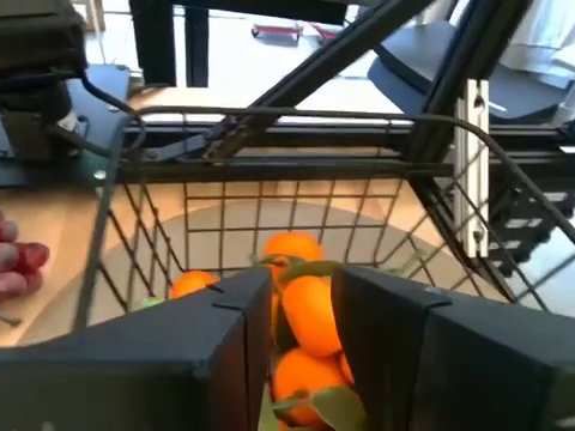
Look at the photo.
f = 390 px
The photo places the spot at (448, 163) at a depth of 398 millimetres.
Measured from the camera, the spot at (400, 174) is 404 millimetres away.
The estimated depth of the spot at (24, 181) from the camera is 296 millimetres.
